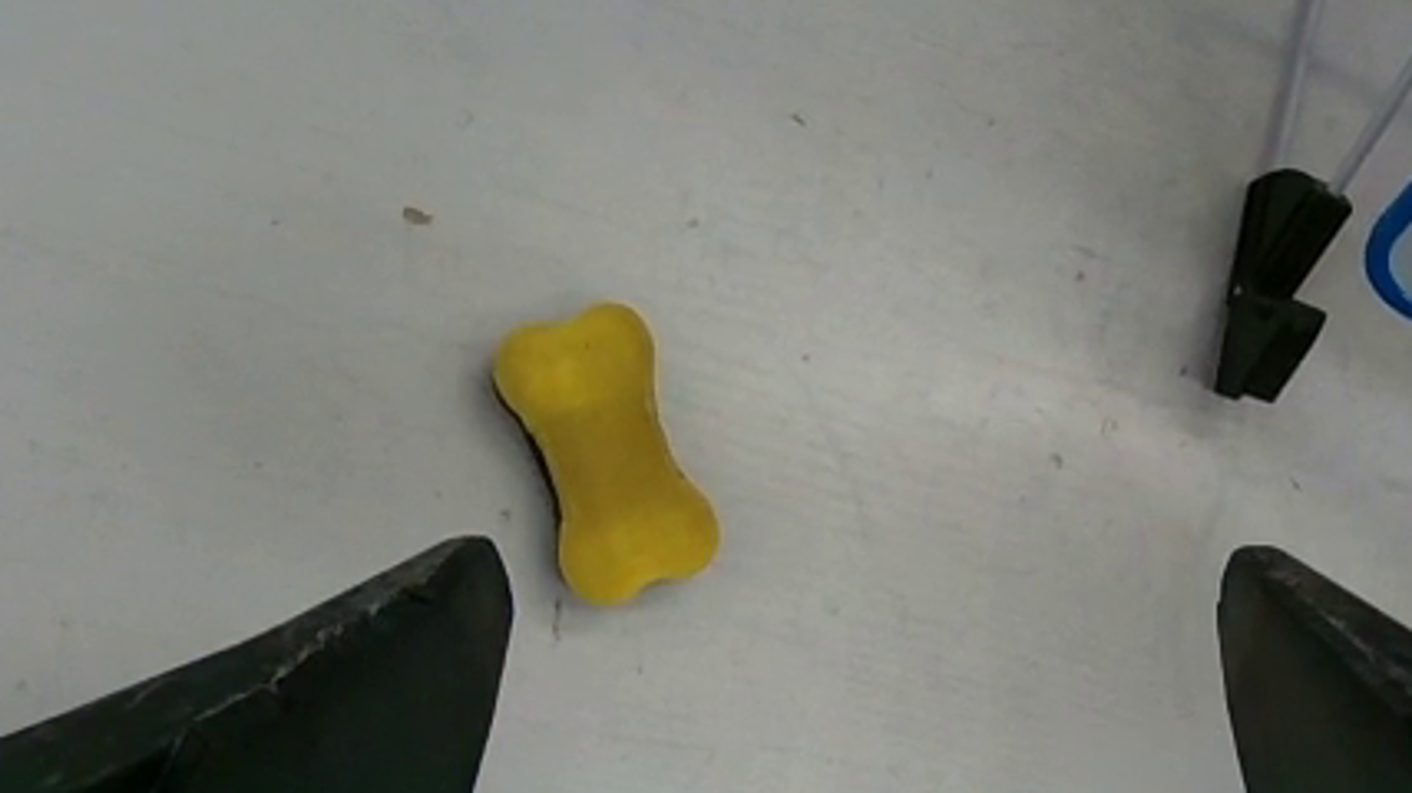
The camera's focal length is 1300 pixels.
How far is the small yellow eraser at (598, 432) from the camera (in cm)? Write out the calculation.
True size ~ 6.9 cm
Edge pixels: (559, 322), (652, 583)
Size in pixels = sqrt((652 - 559)**2 + (583 - 322)**2) = 277 px
Distance from the camera = focal length * true size / size in pixels = 1300 * 6.9 / 277 = 32.4 cm
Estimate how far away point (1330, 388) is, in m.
0.412
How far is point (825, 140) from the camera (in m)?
0.369
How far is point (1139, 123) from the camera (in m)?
0.401
